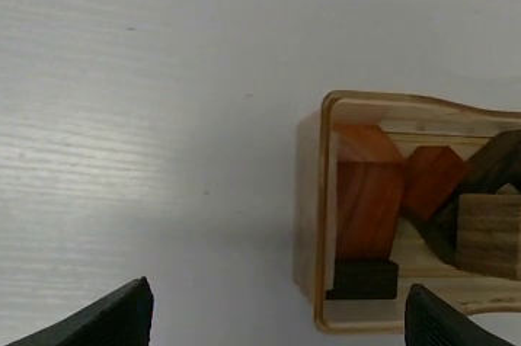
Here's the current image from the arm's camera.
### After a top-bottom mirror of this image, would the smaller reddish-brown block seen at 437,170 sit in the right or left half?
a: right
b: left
a

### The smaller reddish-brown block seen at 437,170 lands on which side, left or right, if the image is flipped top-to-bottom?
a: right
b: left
a

